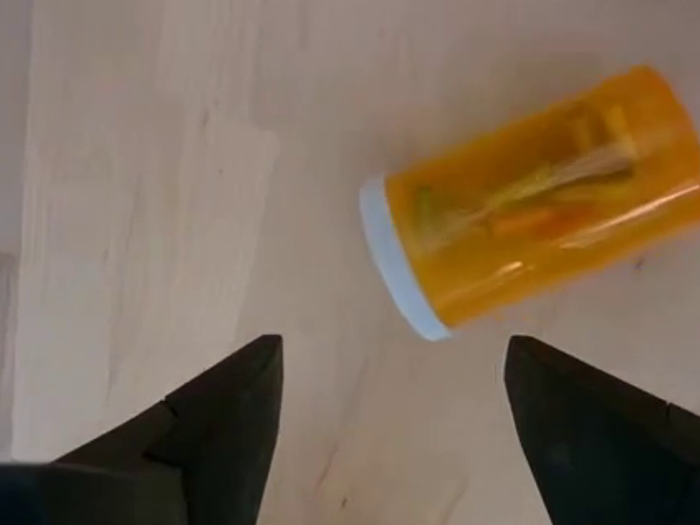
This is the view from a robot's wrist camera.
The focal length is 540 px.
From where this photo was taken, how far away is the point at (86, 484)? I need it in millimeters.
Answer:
Approx. 41 millimeters.
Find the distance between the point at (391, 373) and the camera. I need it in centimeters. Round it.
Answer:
Approx. 18 centimeters.
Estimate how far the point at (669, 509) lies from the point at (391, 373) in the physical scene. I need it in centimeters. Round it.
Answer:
Approx. 12 centimeters.
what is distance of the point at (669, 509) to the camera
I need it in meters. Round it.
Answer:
Approx. 0.06 meters.
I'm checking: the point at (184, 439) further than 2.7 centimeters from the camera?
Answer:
Yes.
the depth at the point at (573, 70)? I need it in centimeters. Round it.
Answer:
Approx. 14 centimeters.
